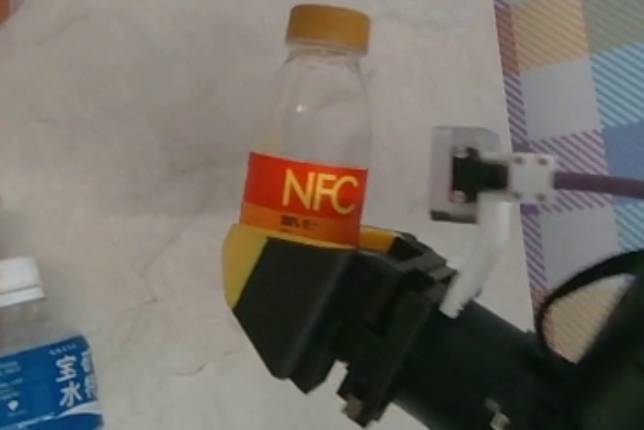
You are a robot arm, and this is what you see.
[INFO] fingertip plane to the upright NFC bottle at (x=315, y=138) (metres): 0.197
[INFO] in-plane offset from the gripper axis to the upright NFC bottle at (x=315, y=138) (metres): right by 0.006, then down by 0.066
